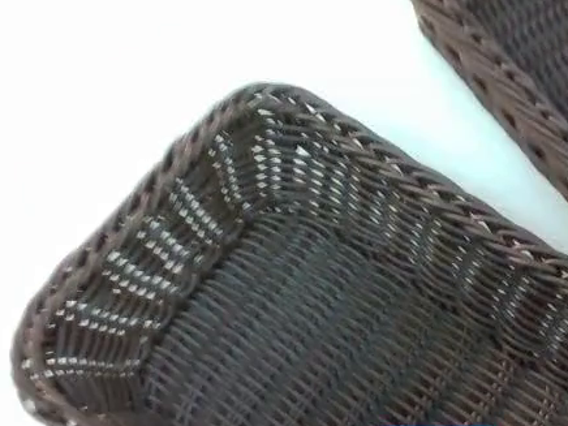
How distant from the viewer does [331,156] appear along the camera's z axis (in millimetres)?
388

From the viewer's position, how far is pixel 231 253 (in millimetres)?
407

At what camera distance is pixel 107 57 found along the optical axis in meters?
0.48

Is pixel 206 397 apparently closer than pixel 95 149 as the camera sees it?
Yes

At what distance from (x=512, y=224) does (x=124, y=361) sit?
0.19 m

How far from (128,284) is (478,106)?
0.22 metres

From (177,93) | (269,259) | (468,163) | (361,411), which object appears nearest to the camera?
(361,411)

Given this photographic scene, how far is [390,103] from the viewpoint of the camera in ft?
1.50

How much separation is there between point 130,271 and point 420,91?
0.648ft

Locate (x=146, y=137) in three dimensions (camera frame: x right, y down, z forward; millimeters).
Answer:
(-78, -43, 458)

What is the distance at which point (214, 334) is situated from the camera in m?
0.39

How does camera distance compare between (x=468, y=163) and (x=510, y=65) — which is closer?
(x=510, y=65)

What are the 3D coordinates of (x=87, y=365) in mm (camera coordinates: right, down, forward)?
(-90, 70, 359)

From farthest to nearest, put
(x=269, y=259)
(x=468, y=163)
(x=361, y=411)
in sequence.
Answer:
(x=468, y=163) > (x=269, y=259) > (x=361, y=411)

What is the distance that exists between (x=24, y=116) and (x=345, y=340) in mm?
233

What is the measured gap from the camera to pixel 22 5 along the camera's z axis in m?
0.51

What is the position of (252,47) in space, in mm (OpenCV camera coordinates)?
(-19, -98, 480)

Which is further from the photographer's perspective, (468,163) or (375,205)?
(468,163)

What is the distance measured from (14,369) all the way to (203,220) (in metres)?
0.11

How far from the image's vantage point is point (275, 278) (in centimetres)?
40.0

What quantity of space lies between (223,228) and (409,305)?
0.334ft

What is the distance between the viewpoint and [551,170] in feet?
1.34

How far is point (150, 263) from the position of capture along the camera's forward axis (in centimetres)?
38.0
